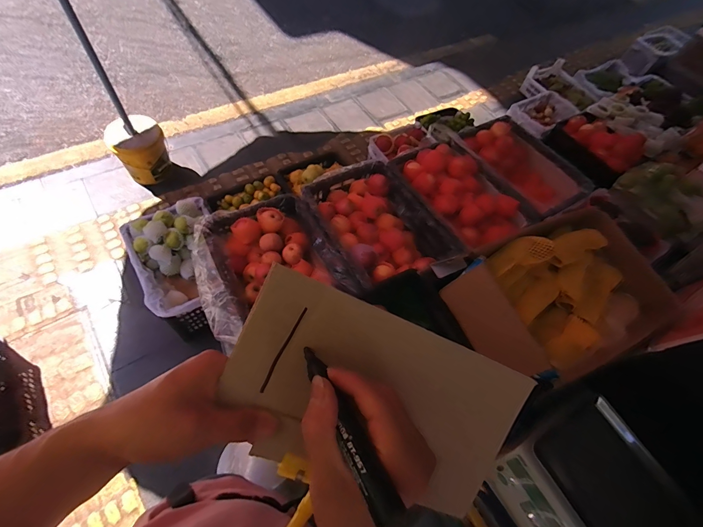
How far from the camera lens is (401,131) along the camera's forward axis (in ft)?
6.216

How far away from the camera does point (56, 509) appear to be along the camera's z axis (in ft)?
0.864

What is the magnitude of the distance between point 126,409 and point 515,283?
82.8cm

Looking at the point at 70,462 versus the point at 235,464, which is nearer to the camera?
the point at 70,462

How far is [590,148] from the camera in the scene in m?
2.121

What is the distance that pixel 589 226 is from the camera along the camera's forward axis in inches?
36.75

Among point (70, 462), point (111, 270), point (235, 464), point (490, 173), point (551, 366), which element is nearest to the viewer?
point (70, 462)

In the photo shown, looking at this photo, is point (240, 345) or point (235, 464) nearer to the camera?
point (240, 345)

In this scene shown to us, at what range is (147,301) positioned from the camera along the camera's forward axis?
1215mm

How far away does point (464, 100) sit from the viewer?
2557 mm

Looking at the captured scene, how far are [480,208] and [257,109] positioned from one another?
6.183 ft

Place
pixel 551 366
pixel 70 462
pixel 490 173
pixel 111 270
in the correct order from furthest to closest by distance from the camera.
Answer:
1. pixel 111 270
2. pixel 490 173
3. pixel 551 366
4. pixel 70 462

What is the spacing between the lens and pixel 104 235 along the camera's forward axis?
165.2 cm

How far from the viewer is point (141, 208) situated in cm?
176.8

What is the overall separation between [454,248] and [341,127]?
1.528 metres

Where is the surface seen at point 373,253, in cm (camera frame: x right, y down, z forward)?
(7.0, -3.1, 106.1)

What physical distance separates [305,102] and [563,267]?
212.7 cm

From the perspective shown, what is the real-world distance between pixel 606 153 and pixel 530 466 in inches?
82.36

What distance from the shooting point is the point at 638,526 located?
2.478 ft

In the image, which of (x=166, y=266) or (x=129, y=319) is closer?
(x=166, y=266)

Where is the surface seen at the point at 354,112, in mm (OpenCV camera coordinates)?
(18, -1062, 2359)

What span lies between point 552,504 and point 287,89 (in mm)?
2754

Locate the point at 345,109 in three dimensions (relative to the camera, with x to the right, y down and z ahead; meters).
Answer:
(-0.044, -1.082, 2.358)
